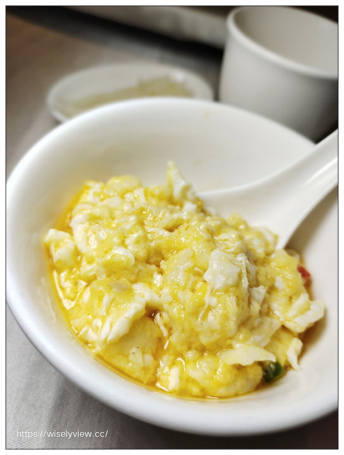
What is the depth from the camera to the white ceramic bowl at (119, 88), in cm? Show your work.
Opposite edges: (45, 101), (203, 78)
True size across the view ≈ 10.0 cm
Size in the image = √((203 − 45)² + (101 − 78)²) = 160 px
Focal length ≈ 330 px
Depth = focal length × true size / size in the image = 330 × 10.0 / 160 = 20.6 cm
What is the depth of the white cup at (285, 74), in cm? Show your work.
Opposite edges: (308, 12), (308, 138)
True size across the view ≈ 7.4 cm
Size in the image = 138 − 12 = 126 px
Depth = focal length × true size / size in the image = 330 × 7.4 / 126 = 19.4 cm
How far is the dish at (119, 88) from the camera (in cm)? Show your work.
Opposite edges: (45, 100), (202, 77)
True size across the view ≈ 9.9 cm
Size in the image = √((202 − 45)² + (100 − 77)²) = 159 px
Depth = focal length × true size / size in the image = 330 × 9.9 / 159 = 20.5 cm
